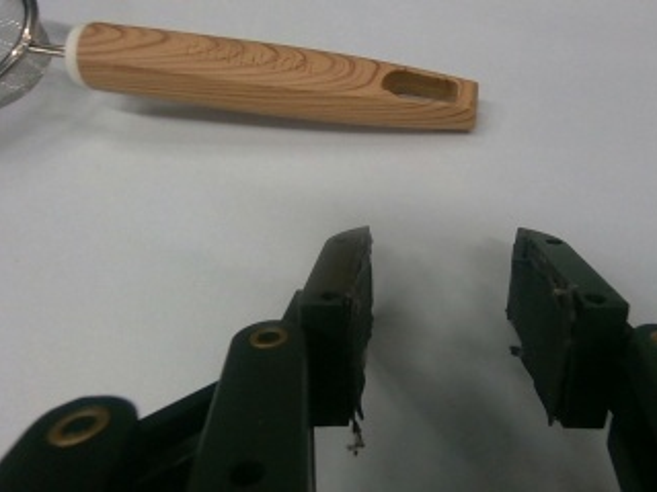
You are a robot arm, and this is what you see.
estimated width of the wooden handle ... 0.8 inches.
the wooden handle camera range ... 5.1 inches.
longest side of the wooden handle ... 4.8 inches.
